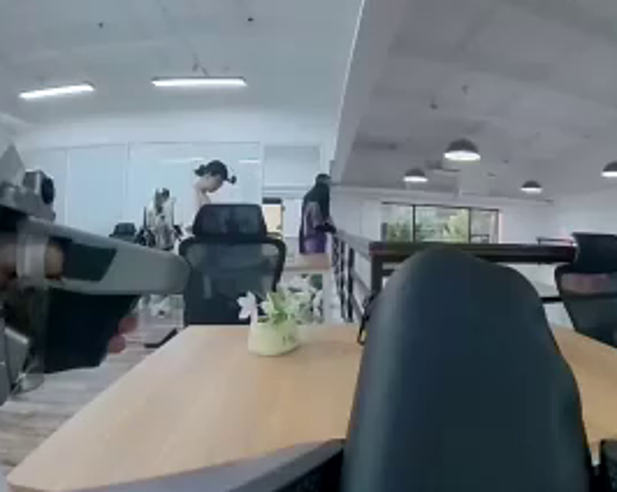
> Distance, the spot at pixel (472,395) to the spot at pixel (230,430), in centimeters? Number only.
54.9
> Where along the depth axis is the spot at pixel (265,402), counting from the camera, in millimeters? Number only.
636
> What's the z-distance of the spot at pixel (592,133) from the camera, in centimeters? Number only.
476.2
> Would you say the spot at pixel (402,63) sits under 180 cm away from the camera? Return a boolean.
False
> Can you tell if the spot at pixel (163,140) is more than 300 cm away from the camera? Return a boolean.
True
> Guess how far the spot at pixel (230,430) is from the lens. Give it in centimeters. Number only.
54.4
